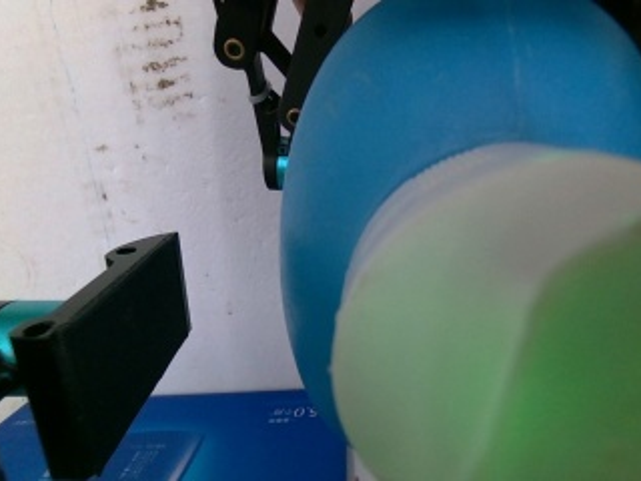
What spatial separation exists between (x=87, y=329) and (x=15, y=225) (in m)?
0.287

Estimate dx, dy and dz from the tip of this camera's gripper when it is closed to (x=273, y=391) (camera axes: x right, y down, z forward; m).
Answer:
(-0.051, 0.105, 0.213)

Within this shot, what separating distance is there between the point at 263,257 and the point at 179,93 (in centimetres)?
11.9

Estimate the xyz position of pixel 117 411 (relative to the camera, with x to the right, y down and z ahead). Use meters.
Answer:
(-0.039, 0.033, 0.086)

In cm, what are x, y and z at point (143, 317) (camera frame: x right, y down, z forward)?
(-3.8, 1.7, 9.5)

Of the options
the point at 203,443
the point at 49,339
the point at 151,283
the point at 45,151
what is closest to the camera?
the point at 49,339

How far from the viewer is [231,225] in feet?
0.988

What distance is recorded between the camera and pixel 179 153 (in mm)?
292

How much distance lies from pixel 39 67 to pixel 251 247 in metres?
0.174

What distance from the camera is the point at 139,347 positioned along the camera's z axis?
9.3 cm

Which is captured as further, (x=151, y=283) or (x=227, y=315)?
(x=227, y=315)

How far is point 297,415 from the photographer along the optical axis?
295 mm

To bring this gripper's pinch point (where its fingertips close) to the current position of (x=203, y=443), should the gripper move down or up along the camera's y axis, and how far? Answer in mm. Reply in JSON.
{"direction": "down", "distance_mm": 120}

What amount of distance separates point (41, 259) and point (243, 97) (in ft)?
0.600

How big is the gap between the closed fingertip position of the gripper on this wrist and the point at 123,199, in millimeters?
243

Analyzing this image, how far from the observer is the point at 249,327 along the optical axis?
1.045 feet

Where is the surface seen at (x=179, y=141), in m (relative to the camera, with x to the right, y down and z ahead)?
(-0.091, -0.065, 0.290)

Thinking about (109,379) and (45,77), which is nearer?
(109,379)

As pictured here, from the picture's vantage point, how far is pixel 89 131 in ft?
0.957

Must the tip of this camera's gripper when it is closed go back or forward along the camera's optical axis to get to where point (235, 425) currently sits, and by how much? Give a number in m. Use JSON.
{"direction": "forward", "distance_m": 0.179}

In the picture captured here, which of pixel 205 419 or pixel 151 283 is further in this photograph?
pixel 205 419

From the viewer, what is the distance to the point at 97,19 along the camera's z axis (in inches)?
10.83

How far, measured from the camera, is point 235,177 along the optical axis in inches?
11.55

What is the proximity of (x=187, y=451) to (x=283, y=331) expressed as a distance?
0.096m

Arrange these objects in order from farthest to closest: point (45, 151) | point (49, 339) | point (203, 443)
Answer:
1. point (45, 151)
2. point (203, 443)
3. point (49, 339)

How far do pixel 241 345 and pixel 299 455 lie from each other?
9.3 centimetres

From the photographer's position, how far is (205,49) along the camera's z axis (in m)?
0.275
